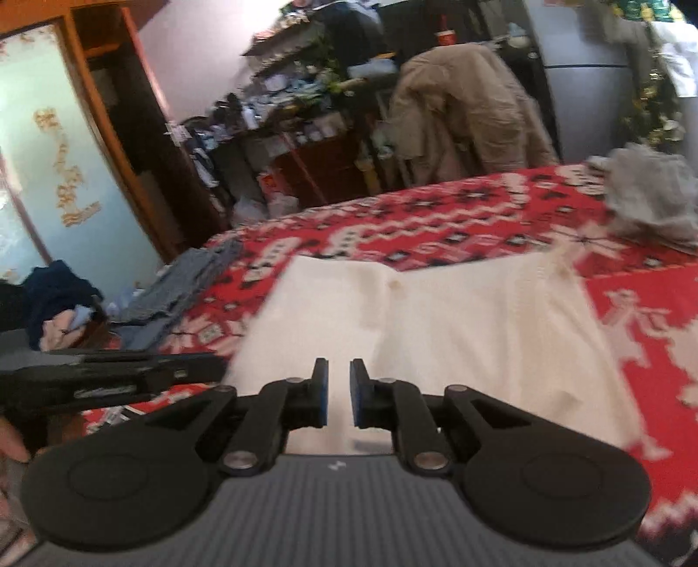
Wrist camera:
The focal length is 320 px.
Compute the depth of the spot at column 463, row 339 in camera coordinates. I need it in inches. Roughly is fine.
8 inches.
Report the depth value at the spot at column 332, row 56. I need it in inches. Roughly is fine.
59 inches.
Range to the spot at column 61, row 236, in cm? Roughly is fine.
121 centimetres.
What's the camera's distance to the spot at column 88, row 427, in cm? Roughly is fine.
30 centimetres.
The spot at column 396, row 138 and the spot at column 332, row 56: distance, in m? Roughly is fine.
0.89 metres.
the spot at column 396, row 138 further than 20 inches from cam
Yes.
